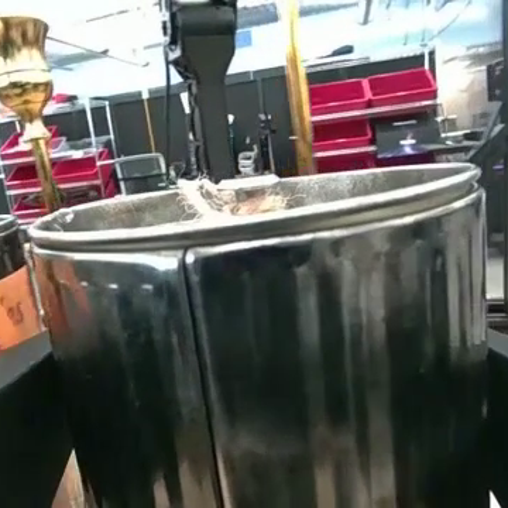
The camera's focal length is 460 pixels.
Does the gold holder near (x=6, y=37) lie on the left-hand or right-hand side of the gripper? left
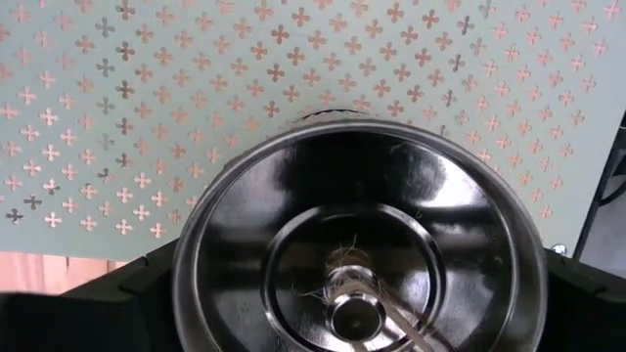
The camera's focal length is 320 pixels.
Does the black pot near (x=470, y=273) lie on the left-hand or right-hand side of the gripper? right
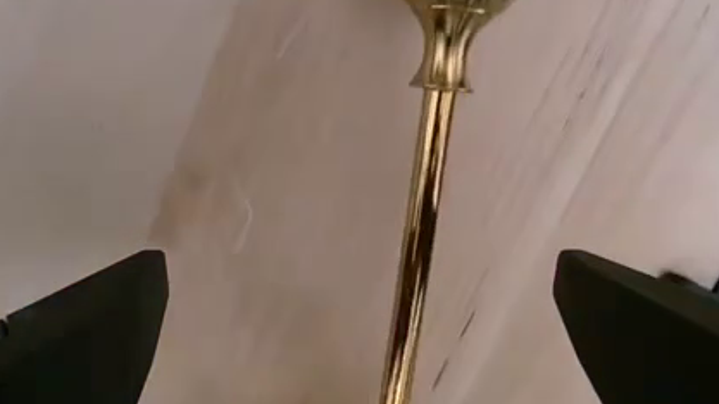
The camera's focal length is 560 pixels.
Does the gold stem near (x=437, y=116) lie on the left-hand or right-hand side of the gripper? right
